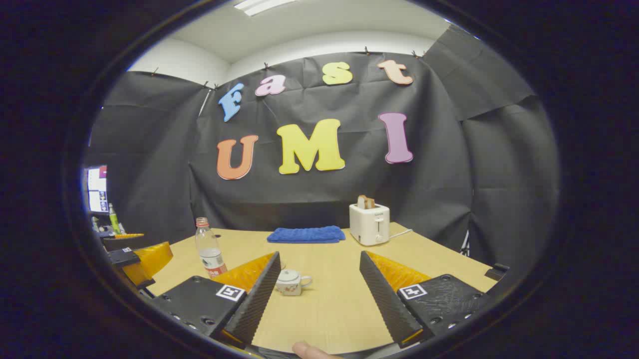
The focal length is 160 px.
Q1. Is it the case that the teapot at pixel <292, 282> lies farther from the camera than pixel <213, 144>? (Y/N)
A1. N

Q2. For this image, determine the depth of pixel <422, 123>. Report lengths in millimetres. Number only.
A2. 695

Q3. How far is it from the teapot at pixel <292, 282> over to pixel <373, 104>? Report lengths in millimetres. Number only.
A3. 975

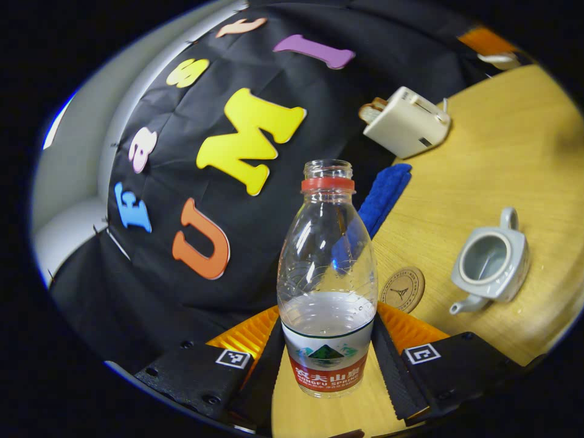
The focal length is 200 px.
Q4. Is it the case that the round brown coaster at pixel <403, 289> lies farther from the camera than pixel <294, 142>? (Y/N)
A4. N

Q5. For this image, determine the depth of pixel <404, 142>. Report lengths in millimetres. Number only.
A5. 397

Q6. How far is it from the round brown coaster at pixel <403, 289> over to pixel <404, 142>? Report lengths in millimetres. Number only.
A6. 402

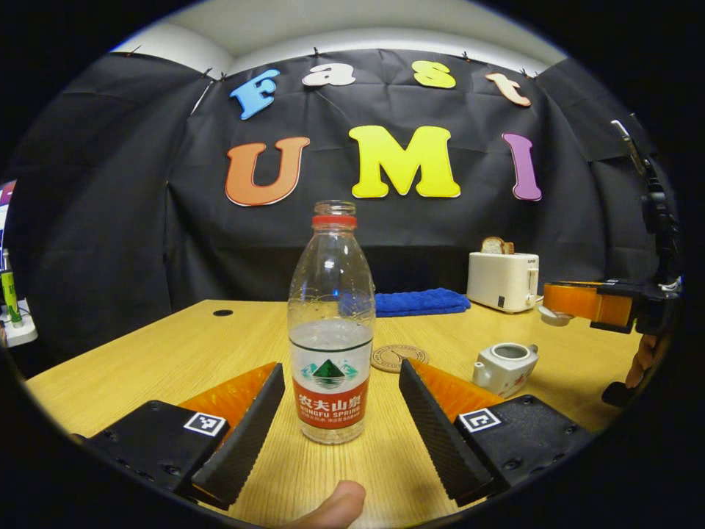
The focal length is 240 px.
Q7. Is it the case that the square black-and-white coded marker at pixel <205, 424> lies farther from the camera than pixel <435, 111>? (Y/N)
A7. N

Q8. For this image, determine the depth of pixel <482, 153>. Report lengths in millimetres. Number only.
A8. 647

Q9. How far is it from pixel <190, 355> over to the square black-and-white coded marker at pixel <205, 424>? Report lengths in millimetres. Number only.
A9. 314

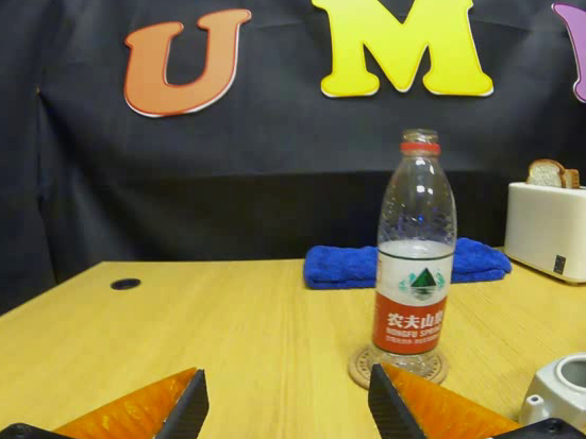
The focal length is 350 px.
Q10. Is it the case that pixel <273, 51> lies farther from the camera than pixel <138, 384>? (Y/N)
A10. Y

Q11. For this image, determine the depth of the coaster at pixel <363, 367>. Report lengths in millimetres. Number only.
A11. 267

Q12. How far is it from pixel <267, 193> over to the table at pixel <213, 343>? Report lengths in millimetres. Number only.
A12. 369

